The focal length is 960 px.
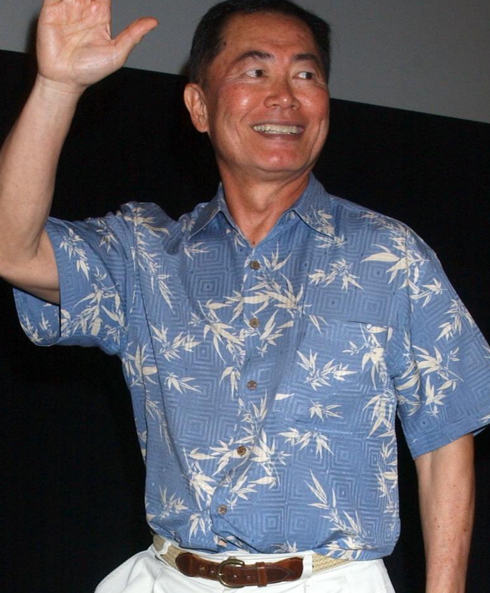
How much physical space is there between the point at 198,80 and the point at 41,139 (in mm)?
528

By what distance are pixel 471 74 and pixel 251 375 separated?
1.77 m

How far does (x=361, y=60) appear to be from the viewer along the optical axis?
2.75 metres

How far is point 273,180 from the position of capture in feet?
5.45

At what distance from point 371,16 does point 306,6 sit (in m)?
0.23

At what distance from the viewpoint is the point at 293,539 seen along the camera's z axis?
138 centimetres

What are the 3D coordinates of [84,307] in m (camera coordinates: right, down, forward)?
(-0.26, 0.02, 1.57)

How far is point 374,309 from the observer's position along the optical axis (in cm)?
151

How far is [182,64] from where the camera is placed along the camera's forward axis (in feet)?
8.19

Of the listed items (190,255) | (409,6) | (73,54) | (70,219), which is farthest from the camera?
(409,6)

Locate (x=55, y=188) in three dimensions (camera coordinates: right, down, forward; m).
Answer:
(-0.48, -0.27, 2.42)

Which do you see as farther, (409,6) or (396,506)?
(409,6)

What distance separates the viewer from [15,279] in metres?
1.50

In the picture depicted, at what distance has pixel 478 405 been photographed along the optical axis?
4.89 ft

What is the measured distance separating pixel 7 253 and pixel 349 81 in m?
1.54

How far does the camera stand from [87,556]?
2415mm

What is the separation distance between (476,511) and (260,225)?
5.04 feet

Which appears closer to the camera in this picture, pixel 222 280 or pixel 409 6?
pixel 222 280

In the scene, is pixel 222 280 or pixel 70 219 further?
pixel 70 219

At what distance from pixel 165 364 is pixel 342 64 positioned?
4.85ft

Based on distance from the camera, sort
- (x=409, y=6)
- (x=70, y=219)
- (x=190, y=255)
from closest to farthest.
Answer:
1. (x=190, y=255)
2. (x=70, y=219)
3. (x=409, y=6)

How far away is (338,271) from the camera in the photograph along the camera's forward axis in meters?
1.55

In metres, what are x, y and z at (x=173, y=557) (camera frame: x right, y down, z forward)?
(-0.11, 0.39, 1.45)
